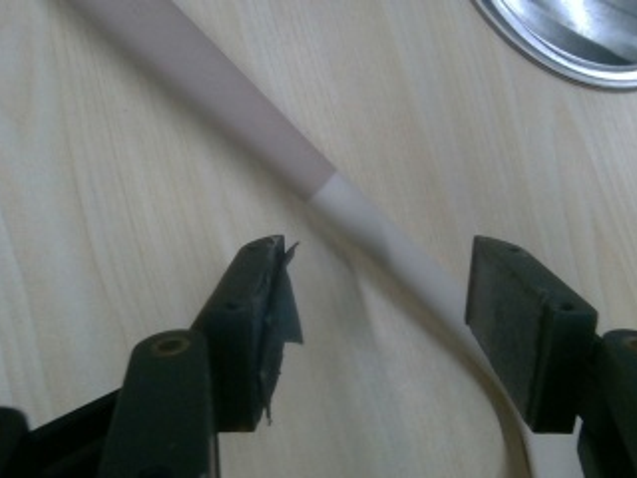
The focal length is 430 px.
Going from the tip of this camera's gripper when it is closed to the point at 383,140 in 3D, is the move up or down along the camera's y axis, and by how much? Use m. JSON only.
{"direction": "up", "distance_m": 0.043}

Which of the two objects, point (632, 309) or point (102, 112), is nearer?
point (102, 112)

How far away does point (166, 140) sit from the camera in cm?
14.5

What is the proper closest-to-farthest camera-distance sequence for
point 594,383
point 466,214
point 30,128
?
point 594,383
point 30,128
point 466,214

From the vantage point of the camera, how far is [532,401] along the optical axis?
72mm

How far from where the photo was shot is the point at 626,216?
0.18 m

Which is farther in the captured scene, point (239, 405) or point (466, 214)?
point (466, 214)

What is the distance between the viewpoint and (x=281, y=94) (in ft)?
0.50

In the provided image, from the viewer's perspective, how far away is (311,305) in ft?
0.48

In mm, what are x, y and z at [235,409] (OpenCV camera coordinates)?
(-13, 28, 71)

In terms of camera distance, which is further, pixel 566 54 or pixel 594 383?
pixel 566 54

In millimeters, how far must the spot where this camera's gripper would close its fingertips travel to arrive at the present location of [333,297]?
41

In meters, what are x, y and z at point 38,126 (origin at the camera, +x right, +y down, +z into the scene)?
(-0.087, -0.035, 0.138)

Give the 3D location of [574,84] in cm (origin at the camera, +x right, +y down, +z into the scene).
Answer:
(10.9, -6.6, 17.9)

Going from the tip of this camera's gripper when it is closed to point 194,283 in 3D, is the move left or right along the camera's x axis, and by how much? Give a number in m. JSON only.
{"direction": "left", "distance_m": 0.054}

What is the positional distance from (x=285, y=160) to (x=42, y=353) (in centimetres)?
9.5

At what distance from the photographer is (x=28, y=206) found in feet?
0.44

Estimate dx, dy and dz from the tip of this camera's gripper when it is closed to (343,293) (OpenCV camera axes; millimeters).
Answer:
(-5, 12, 38)

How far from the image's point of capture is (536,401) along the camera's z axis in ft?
0.23

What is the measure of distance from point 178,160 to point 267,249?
0.07 metres

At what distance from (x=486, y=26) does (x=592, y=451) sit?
164 millimetres

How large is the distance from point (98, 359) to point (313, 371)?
67 mm

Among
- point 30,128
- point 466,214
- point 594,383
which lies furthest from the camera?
point 466,214

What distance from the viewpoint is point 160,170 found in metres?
0.14

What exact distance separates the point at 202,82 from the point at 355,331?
99mm

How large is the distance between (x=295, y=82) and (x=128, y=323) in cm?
9.8

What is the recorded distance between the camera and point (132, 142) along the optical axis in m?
0.14
